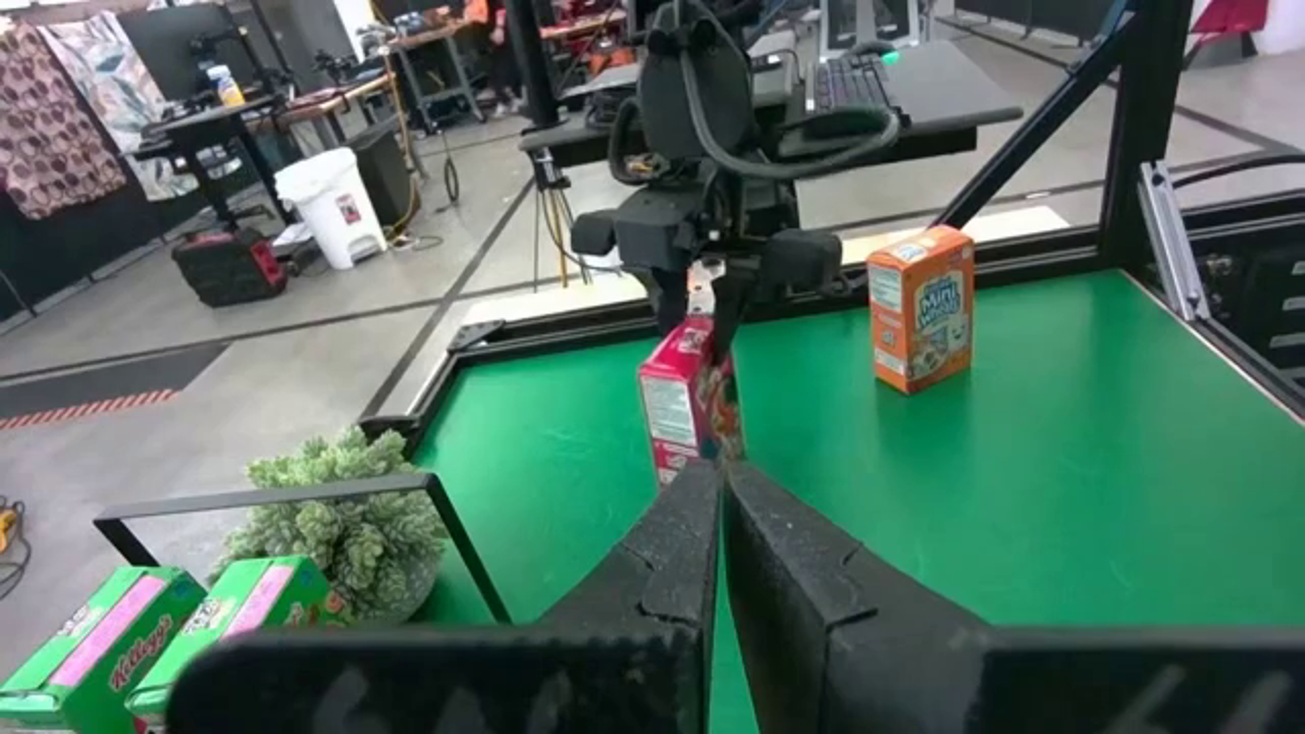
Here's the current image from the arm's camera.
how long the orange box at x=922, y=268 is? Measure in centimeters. 12.9 cm.
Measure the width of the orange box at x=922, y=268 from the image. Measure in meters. 0.083 m.
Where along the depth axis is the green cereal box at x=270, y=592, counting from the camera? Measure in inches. 11.5 in.
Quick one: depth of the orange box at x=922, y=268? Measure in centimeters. 51.4 cm.
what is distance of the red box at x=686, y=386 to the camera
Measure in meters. 0.449 m.
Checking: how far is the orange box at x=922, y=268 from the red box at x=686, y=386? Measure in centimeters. 21.8 cm.
